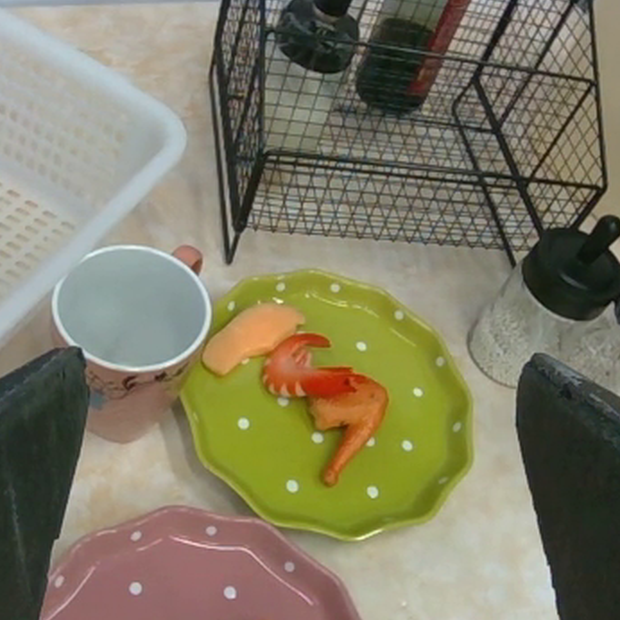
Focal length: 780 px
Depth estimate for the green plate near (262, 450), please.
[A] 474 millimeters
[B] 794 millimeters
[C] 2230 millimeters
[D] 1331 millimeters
[A]
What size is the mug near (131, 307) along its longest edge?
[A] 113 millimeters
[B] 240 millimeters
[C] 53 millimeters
[A]
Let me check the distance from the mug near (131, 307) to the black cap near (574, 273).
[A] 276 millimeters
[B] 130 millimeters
[A]
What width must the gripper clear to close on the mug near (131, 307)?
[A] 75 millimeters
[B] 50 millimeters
[A]
